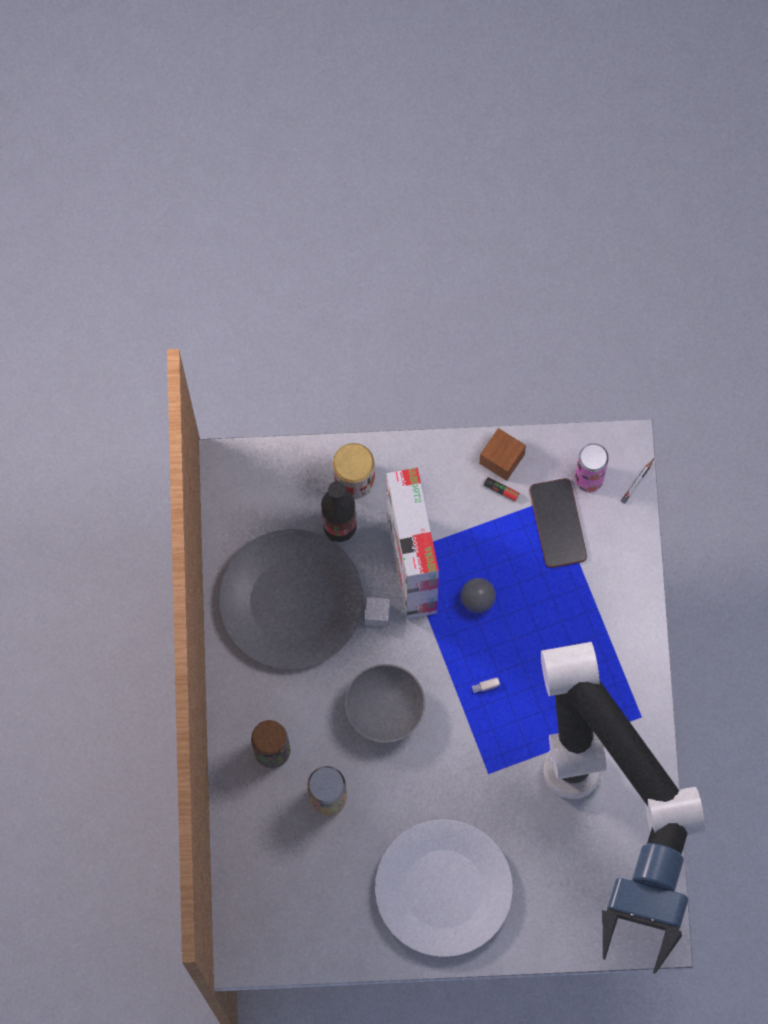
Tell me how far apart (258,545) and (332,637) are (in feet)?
0.705

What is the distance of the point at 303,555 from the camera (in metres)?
5.049

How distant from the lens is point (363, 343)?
593.2 centimetres

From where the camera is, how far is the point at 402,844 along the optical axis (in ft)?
16.054

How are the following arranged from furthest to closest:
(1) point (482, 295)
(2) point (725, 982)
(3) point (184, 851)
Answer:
(1) point (482, 295), (2) point (725, 982), (3) point (184, 851)

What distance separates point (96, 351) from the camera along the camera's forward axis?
233.52 inches

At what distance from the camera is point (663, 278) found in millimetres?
5967

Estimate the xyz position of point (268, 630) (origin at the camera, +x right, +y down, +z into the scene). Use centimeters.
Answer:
(-20.6, 21.1, 501.5)

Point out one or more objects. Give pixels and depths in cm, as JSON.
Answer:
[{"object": "plate", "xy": [291, 599], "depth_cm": 503.1}, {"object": "pencil", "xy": [636, 482], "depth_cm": 508.0}]

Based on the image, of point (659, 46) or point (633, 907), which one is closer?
point (633, 907)

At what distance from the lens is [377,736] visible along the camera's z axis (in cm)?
494.2

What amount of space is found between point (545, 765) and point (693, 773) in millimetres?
836

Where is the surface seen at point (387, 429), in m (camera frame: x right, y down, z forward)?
(0.007, -0.172, 5.879)

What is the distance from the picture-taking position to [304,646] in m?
5.002

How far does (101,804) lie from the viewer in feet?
18.583

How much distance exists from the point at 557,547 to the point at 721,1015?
43.54 inches

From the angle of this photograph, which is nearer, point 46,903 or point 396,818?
point 396,818

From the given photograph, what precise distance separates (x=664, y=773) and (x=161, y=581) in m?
1.497
